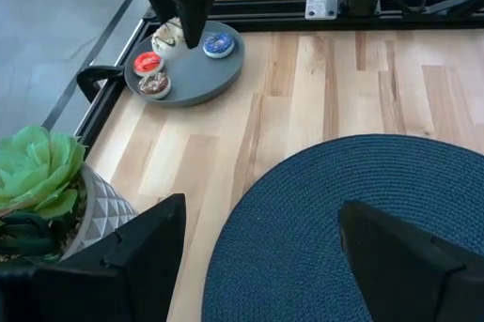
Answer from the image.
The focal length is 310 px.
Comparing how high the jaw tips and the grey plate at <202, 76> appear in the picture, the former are lower.
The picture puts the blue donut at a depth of 50 centimetres.
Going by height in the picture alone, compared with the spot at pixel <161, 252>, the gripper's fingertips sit higher.
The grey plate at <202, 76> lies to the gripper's left.
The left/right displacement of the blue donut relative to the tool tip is 4 centimetres to the left.
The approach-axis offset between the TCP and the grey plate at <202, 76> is 39 centimetres.
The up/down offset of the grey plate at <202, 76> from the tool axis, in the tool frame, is 1 centimetre up.
